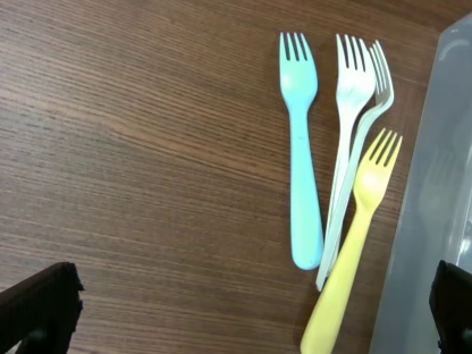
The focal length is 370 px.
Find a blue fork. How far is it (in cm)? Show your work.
Position in the image: (297, 70)
Edges: (297, 35), (305, 269)
Size in pixels = √((305 - 297)² + (269 - 35)²) = 234 px
True size ≈ 15.7 cm
Depth = focal length × true size / size in pixels = 370 × 15.7 / 234 = 24.8 cm
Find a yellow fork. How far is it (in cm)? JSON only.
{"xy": [378, 159], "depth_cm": 25.8}
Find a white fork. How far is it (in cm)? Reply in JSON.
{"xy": [384, 81], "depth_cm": 25.1}
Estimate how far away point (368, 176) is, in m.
0.252
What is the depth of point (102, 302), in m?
0.216
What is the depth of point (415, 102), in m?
0.273
